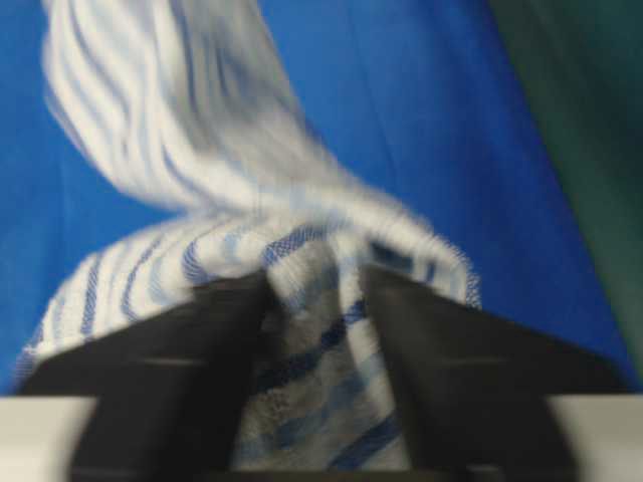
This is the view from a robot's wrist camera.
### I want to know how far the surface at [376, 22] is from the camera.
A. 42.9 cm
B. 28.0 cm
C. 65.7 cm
C. 65.7 cm

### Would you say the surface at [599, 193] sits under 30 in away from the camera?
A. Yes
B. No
A. Yes

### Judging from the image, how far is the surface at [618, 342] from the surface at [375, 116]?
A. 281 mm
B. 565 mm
A. 281 mm

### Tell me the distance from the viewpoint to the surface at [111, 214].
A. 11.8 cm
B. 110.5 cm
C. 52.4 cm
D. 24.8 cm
C. 52.4 cm

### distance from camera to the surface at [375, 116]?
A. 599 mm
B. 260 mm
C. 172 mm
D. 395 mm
A. 599 mm

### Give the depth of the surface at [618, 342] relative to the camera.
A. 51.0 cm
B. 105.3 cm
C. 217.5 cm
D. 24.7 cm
A. 51.0 cm

